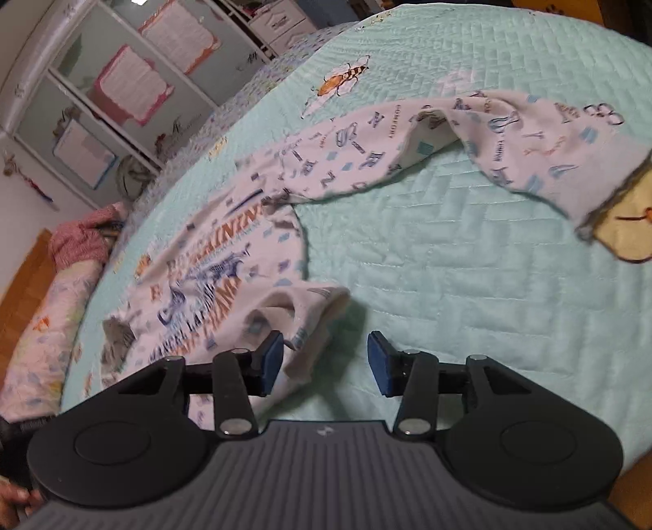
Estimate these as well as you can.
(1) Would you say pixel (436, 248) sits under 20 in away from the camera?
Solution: yes
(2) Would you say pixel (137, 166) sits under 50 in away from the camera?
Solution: no
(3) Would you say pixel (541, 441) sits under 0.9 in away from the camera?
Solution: no
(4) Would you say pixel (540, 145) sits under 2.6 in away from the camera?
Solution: no
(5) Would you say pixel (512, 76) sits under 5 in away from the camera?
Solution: no
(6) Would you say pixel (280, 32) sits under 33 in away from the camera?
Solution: no
